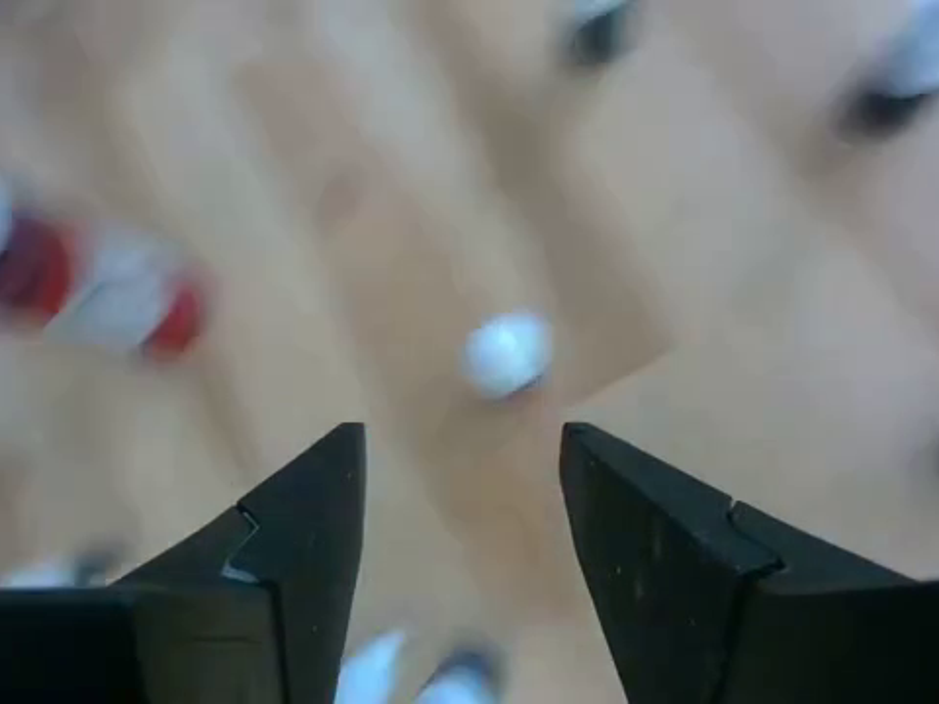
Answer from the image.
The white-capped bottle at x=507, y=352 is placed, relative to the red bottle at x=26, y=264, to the right in this shot.
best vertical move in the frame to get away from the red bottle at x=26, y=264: down
